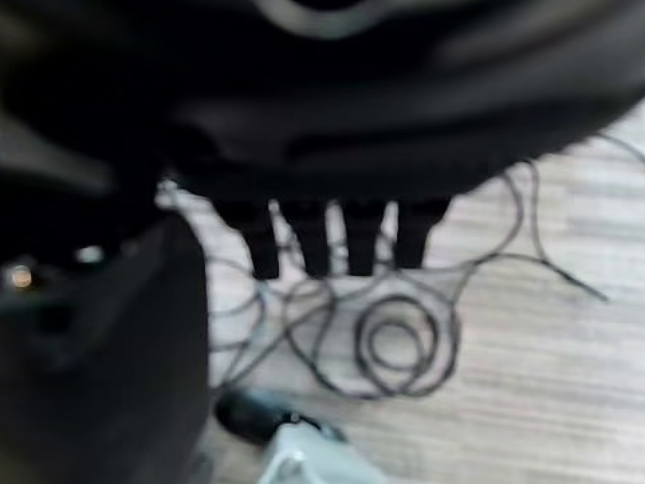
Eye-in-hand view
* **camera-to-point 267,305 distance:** 23.2 inches
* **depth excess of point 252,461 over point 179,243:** 16.9 inches
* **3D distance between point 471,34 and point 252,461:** 22.4 inches
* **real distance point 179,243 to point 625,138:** 30.3 inches
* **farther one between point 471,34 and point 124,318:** Point 124,318
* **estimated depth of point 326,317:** 22.4 inches
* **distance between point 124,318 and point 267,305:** 20.7 inches
